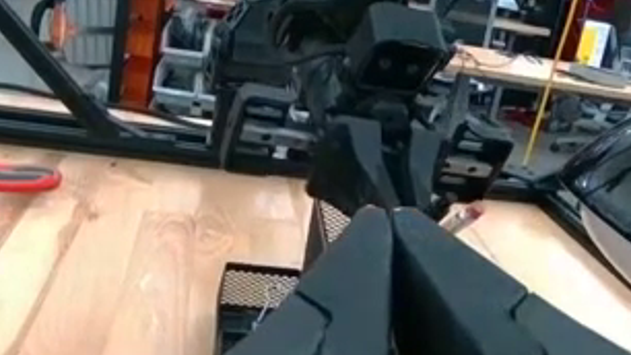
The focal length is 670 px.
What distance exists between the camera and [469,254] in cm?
8.5

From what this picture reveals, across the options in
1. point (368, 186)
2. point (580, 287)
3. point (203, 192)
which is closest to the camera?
point (368, 186)

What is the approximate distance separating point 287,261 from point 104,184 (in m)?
0.203

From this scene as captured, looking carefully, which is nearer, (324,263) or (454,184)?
(324,263)

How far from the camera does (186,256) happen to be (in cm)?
53.7

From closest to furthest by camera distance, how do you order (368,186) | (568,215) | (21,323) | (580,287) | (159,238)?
(368,186), (21,323), (159,238), (580,287), (568,215)

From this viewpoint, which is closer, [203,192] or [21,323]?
[21,323]

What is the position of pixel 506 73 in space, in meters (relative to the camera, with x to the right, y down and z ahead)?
(0.691, -0.379, 2.390)

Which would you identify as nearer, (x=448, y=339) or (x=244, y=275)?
(x=448, y=339)

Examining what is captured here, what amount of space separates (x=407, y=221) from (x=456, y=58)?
2.530 metres

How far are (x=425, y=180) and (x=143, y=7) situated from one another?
2.344 m

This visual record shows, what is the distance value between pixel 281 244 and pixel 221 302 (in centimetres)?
14.7

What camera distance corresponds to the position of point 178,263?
52.7cm

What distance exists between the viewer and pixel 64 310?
1.450 ft

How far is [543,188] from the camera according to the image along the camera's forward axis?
791 mm

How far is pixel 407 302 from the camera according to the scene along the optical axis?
0.088 meters

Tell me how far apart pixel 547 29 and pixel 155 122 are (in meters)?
3.383

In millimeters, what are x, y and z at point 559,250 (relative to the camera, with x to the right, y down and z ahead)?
(246, 73, 679)

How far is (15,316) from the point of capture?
0.428 metres

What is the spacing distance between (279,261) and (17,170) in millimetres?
267

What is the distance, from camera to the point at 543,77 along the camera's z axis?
241.5 centimetres

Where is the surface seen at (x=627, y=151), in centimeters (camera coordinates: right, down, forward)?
(12.7, -1.1, 26.9)

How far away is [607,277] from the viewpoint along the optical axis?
63.4cm
